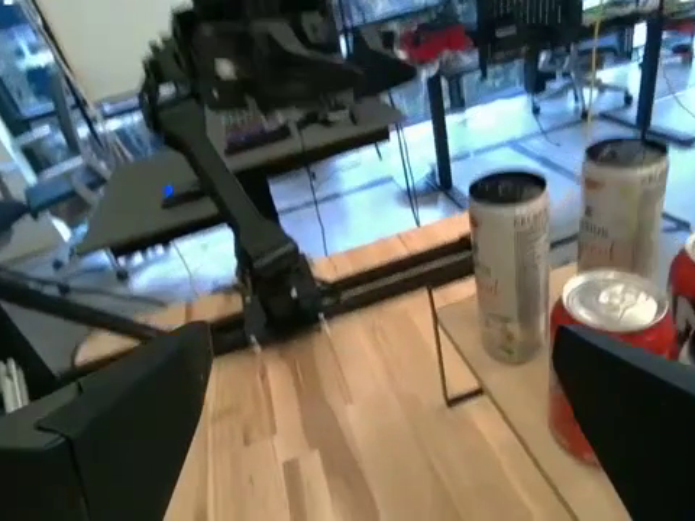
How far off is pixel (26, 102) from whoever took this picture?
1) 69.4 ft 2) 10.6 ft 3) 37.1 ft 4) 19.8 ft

2)

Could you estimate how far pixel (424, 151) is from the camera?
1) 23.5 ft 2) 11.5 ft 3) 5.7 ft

2)

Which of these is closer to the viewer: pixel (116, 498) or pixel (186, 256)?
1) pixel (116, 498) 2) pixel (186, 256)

1)

